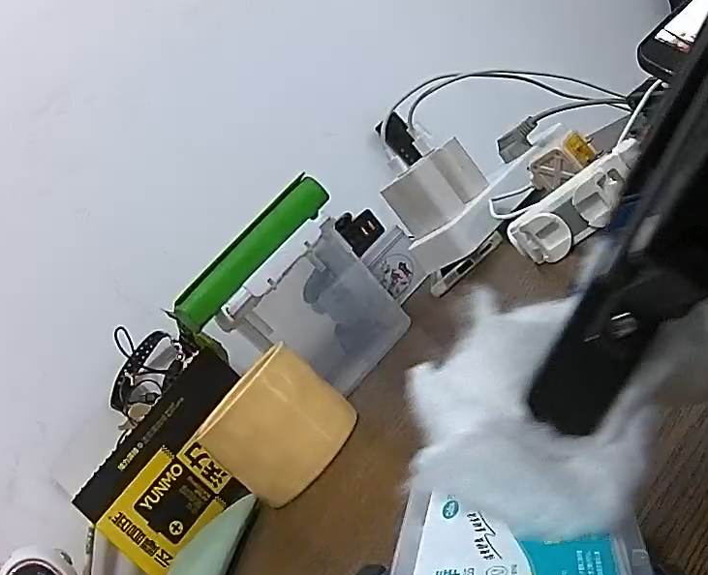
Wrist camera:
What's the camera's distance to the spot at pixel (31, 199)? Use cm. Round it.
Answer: Close to 71 cm.
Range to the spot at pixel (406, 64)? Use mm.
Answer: 863 mm from the camera.
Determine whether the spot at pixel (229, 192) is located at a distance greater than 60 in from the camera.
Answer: No
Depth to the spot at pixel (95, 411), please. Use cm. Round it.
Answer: 69 cm, roughly.
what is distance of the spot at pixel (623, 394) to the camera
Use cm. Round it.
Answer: About 14 cm from the camera.
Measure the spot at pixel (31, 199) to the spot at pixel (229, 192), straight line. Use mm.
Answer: I get 216 mm.
